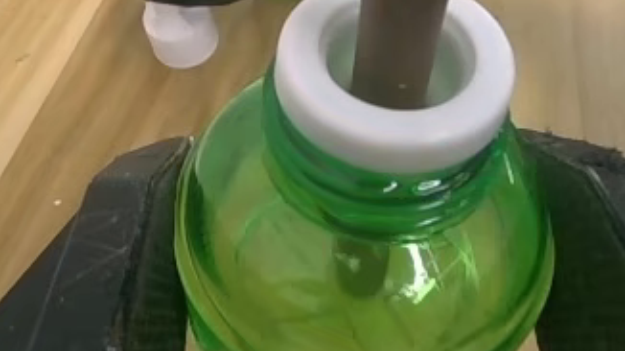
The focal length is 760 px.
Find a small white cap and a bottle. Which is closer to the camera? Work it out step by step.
Small white cap: pixel (183, 35), depth ≈ 28.4 cm
Bottle: pixel (365, 244), depth ≈ 7.1 cm
Depths: 7.1 < 28.4
Answer: bottle
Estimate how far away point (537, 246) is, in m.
0.08
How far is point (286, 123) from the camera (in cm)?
7.1
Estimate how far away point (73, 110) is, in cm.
27.5
